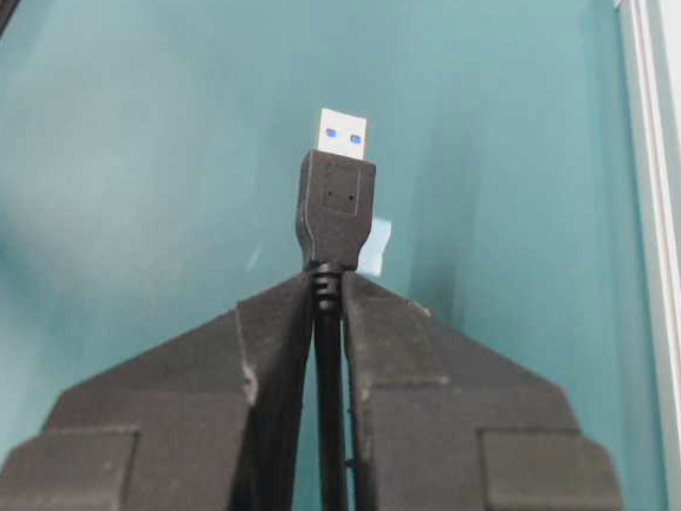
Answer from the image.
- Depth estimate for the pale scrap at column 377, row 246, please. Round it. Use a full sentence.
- The range from the camera to the pale scrap at column 377, row 246 is 21 cm.
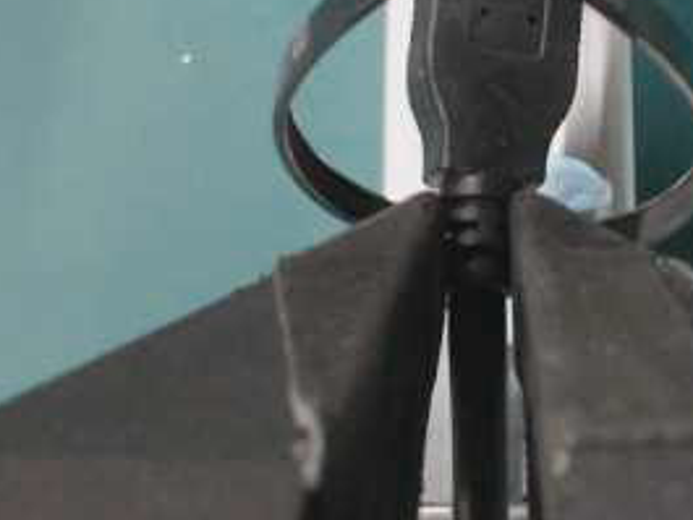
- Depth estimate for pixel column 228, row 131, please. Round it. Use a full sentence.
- The range from the camera to pixel column 228, row 131 is 23 cm.
